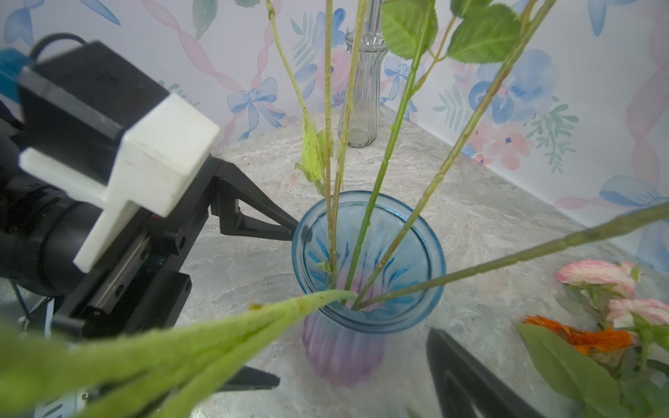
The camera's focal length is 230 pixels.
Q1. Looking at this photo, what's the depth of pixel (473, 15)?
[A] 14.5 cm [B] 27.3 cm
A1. [A]

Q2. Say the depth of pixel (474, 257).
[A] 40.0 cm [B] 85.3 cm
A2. [A]

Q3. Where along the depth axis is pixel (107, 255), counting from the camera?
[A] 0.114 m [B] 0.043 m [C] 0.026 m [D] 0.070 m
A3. [A]

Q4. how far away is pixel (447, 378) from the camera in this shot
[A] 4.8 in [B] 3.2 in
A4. [B]

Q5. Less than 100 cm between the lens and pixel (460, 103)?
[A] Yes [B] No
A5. [A]

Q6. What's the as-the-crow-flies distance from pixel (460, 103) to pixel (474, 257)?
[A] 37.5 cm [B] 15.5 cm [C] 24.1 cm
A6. [A]

